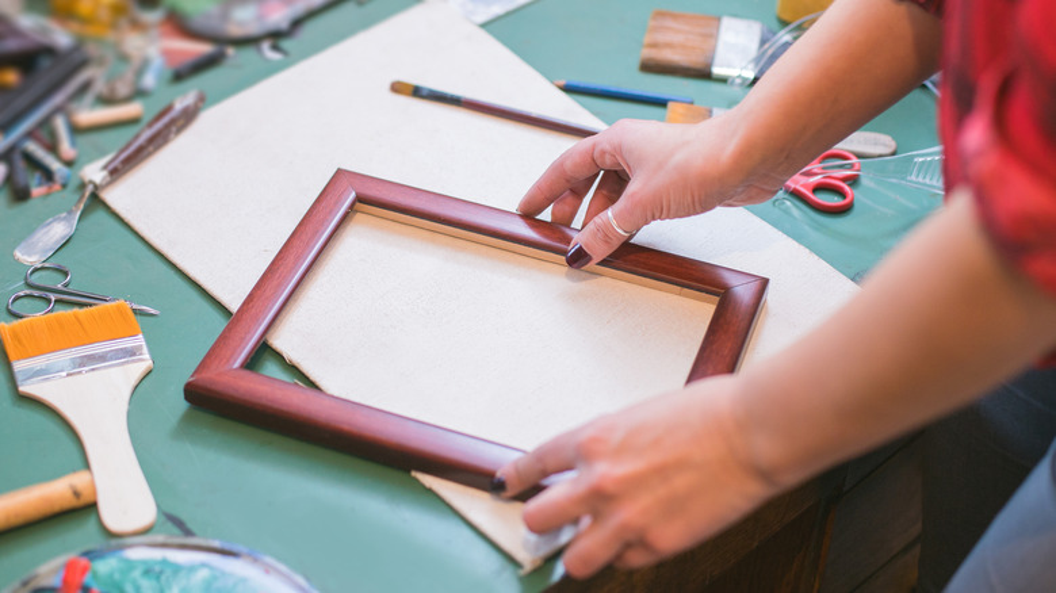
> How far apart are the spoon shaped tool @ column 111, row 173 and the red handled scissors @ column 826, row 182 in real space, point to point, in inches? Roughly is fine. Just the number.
19
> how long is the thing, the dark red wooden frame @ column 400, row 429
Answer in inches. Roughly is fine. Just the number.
13
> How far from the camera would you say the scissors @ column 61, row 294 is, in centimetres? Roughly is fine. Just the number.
75
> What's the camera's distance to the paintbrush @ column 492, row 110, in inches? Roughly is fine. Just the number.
34
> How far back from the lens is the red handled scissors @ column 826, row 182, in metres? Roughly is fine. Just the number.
0.82
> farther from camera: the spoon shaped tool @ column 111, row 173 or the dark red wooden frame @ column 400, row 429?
spoon shaped tool
